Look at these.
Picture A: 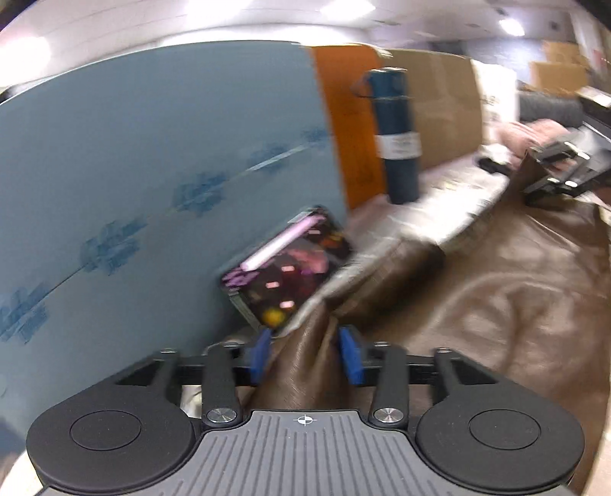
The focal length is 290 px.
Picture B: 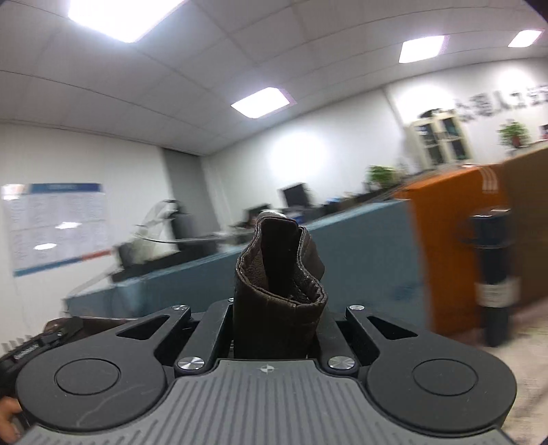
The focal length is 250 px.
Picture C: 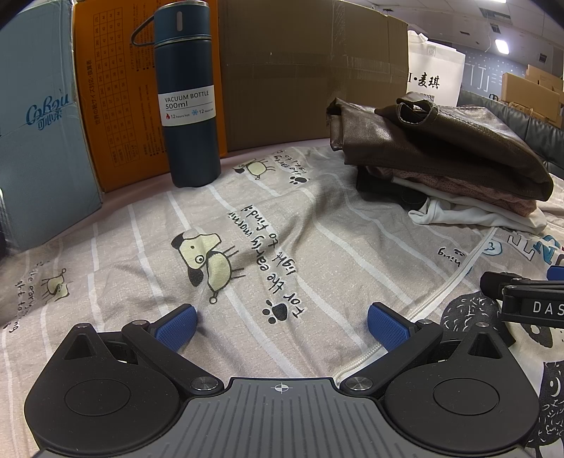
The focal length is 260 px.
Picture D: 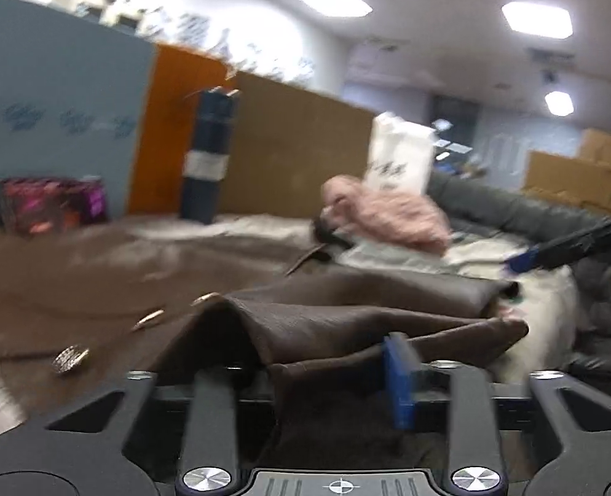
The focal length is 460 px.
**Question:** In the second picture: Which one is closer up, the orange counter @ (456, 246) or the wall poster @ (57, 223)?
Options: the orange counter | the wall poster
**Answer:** the orange counter

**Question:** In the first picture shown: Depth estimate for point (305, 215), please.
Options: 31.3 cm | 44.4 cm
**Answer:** 31.3 cm

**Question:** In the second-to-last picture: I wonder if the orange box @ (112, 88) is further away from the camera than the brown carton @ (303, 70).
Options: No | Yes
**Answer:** No

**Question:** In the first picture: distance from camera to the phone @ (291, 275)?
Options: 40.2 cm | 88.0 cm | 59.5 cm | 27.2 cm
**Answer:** 27.2 cm

